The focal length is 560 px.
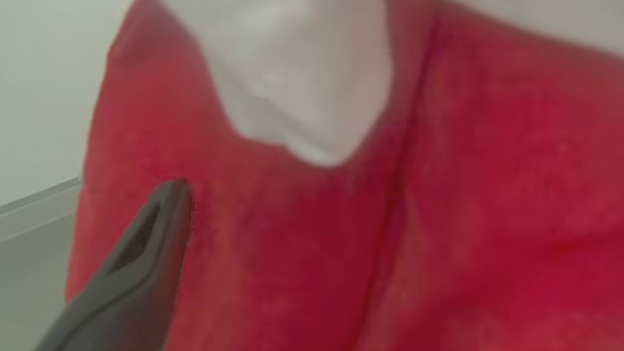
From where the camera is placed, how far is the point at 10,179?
2.604 ft

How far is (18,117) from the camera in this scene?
762mm

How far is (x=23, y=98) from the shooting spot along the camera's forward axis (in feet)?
2.473

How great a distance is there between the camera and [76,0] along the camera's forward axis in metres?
0.746

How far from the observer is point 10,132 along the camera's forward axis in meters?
0.764

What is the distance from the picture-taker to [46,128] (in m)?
0.797

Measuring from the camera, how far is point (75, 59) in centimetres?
78.1
